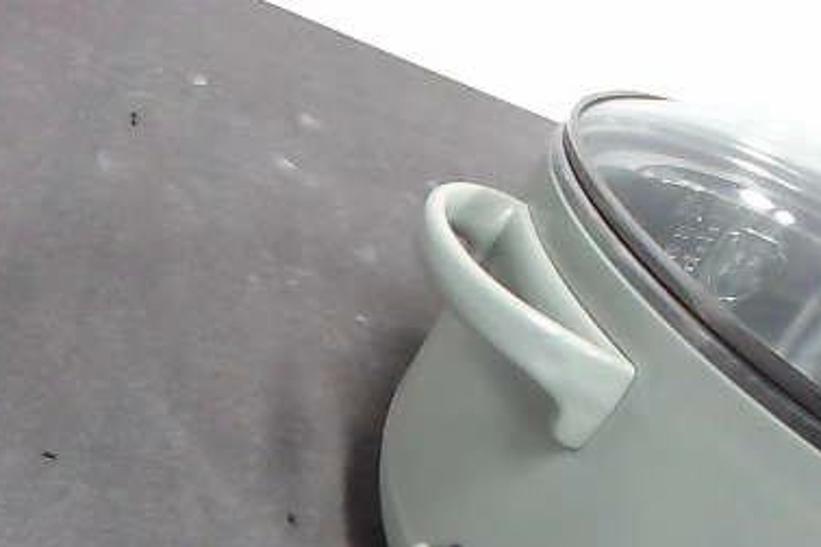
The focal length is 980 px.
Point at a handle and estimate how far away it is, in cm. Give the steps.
Pixel: (541, 331)
Opposite edges: (441, 187), (599, 424)
Size in the image = √((599 − 441)² + (424 − 187)²) = 285 px
Physical size ≈ 6.9 cm
Distance = focal length × physical size / size in the image = 980 × 6.9 / 285 = 23.7 cm
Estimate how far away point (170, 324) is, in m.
0.366
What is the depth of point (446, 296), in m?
0.225
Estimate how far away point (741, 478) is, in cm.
20.6
